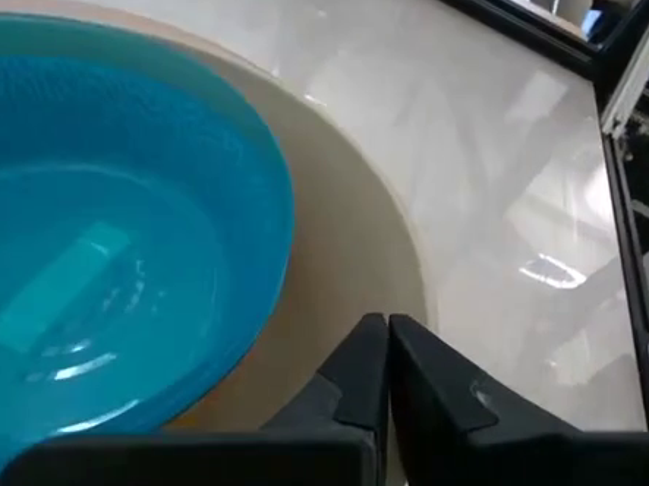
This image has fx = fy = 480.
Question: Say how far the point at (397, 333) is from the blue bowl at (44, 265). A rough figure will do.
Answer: 11 centimetres.

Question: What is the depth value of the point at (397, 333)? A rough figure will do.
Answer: 9 centimetres.

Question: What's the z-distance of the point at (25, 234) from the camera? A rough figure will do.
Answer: 14 centimetres.

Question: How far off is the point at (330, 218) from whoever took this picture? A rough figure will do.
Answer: 17 centimetres.

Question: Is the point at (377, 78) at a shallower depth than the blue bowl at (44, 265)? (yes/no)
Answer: No.

